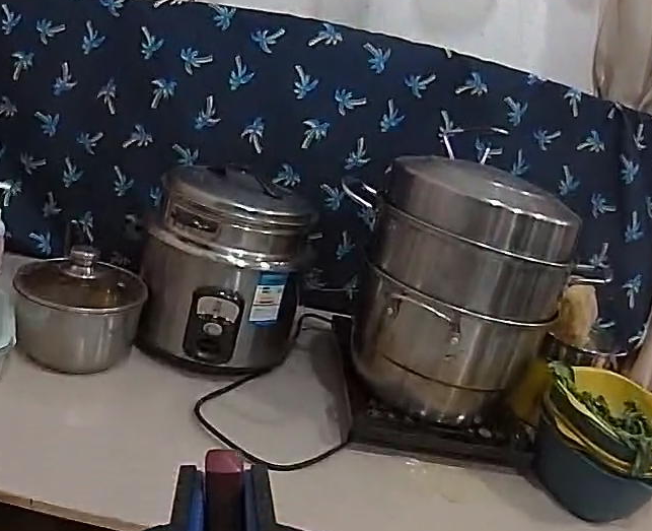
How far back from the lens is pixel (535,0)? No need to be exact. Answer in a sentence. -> I'd say 1140 millimetres.
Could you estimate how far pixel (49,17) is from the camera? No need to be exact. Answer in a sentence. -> That's 958 millimetres.
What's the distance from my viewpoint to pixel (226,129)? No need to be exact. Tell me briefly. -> Close to 1050 millimetres.
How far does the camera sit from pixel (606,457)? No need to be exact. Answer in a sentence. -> Its depth is about 725 millimetres.
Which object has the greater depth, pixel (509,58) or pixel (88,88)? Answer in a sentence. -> It would be pixel (509,58).
